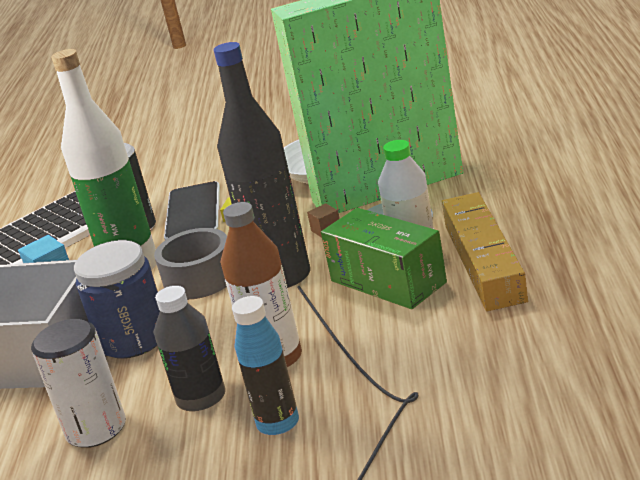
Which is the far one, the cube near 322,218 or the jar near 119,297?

cube

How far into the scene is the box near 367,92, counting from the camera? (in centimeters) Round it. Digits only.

142

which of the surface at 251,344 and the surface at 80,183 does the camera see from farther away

surface at 80,183

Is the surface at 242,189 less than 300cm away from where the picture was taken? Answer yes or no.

yes

